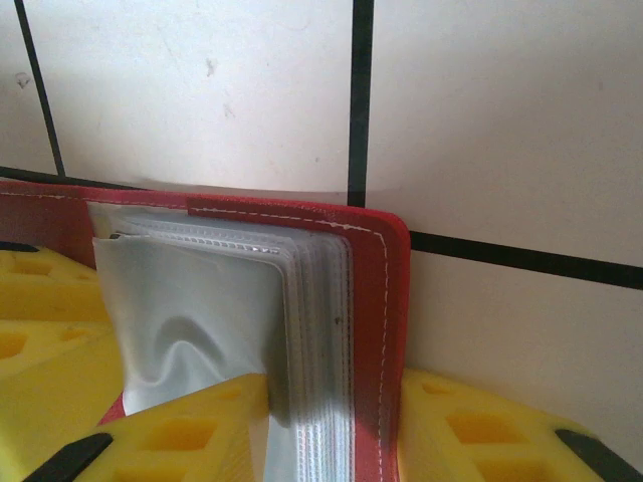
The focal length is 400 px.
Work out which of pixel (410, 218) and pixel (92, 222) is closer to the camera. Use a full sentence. Of pixel (410, 218) and pixel (92, 222), the shallower in depth is pixel (410, 218).
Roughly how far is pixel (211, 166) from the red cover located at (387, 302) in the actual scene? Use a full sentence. Going straight from pixel (211, 166) to the red cover located at (387, 302) covers 5.3 cm.
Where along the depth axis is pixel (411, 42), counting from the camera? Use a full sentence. Along the camera's viewing axis, pixel (411, 42) is 6.7 cm out.
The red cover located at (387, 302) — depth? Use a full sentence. The distance between the lens and the red cover located at (387, 302) is 7.9 cm.
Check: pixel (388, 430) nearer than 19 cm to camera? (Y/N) Y
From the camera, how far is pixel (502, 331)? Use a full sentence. The estimated depth of pixel (502, 331) from the camera is 7.8 cm.
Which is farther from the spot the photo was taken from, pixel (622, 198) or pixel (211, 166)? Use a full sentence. Comparing pixel (211, 166) and pixel (622, 198), the more distant object is pixel (211, 166).
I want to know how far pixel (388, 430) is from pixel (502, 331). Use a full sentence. Taking depth into account, pixel (388, 430) and pixel (502, 331) are 3.4 cm apart.
